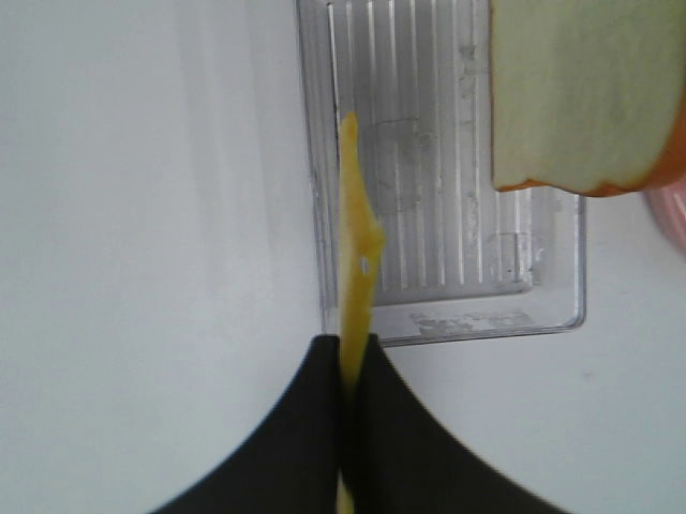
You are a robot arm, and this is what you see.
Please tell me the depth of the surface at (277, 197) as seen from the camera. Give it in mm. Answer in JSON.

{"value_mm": 298}

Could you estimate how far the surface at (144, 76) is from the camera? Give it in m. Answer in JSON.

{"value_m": 0.283}

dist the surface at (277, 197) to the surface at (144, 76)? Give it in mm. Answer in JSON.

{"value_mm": 94}

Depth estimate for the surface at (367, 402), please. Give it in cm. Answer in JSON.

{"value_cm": 8.8}

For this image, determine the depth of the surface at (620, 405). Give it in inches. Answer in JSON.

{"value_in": 12.9}

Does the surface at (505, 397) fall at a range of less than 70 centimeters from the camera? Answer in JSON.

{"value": true}

